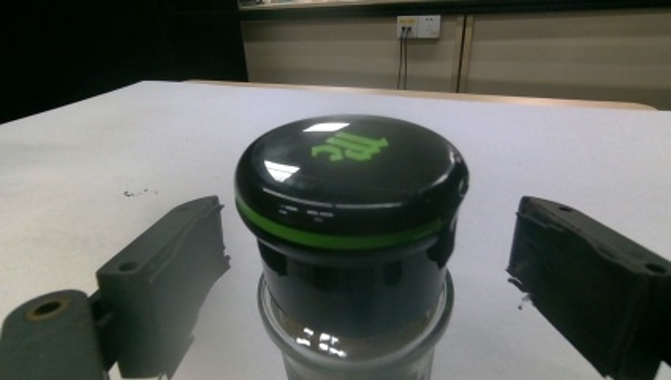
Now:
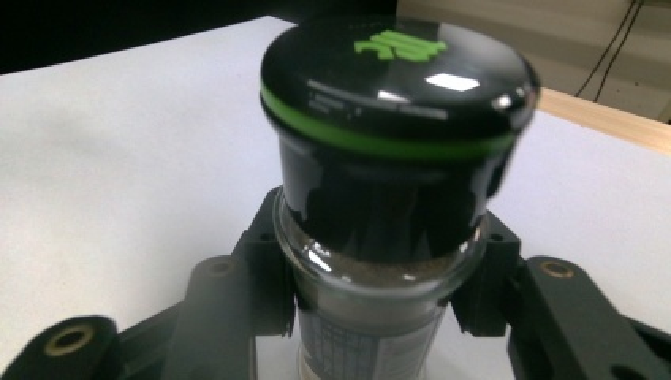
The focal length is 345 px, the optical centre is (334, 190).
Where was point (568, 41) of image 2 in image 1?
[376, 74]
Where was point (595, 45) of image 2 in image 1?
[392, 72]
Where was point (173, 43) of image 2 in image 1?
[75, 104]
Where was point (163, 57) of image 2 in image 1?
[72, 111]
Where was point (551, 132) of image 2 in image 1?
[310, 95]
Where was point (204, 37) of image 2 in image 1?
[98, 97]
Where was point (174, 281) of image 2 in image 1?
[133, 166]
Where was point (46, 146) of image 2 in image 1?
[20, 154]
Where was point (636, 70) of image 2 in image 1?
[422, 85]
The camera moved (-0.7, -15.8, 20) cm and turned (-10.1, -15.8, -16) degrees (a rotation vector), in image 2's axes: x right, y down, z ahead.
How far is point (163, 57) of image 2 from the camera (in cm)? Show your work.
Match in image 1: (72, 111)
Lens distortion: small
Corrected for the turn = (72, 111) rotated by (10.1, 15.8, 16) degrees = (221, 8)
Disparity in x = 221 - 163 = 58 px
Pixels from centre = 221 - 334 = -113 px
Depth = (focal length * move right - pixels from centre * move ahead) / disparity = (345 * (-0.7) - (-113) * 20) / 58 = (-241.5 - (-2260)) / 58 = 2018.5 / 58 = 34.8 cm
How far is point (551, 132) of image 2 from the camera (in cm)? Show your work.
Match in image 1: (310, 95)
Lens distortion: small
Corrected for the turn = (310, 95) rotated by (10.1, 15.8, 16) degrees = (446, 32)
Disparity in x = 446 - 551 = -105 px
Pixels from centre = 446 - 334 = 112 px
Depth = (focal length * move right - pixels from centre * move ahead) / disparity = (345 * (-0.7) - 112 * 20) / (-105) = (-241.5 - 2240) / (-105) = -2481.5 / (-105) = 23.6 cm
